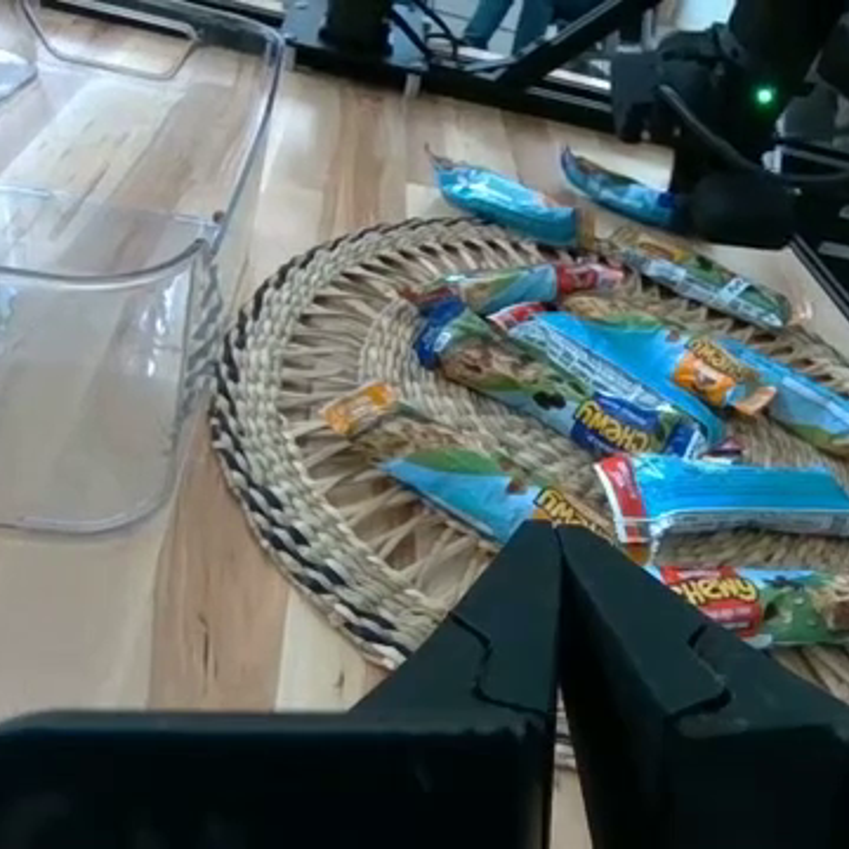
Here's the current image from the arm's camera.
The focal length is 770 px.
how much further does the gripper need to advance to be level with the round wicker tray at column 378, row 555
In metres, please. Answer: Looks like 0.126 m.
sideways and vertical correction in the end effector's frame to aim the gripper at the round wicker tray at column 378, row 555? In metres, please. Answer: Go 0.050 m left and 0.068 m down.
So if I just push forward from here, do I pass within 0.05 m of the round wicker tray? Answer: nope
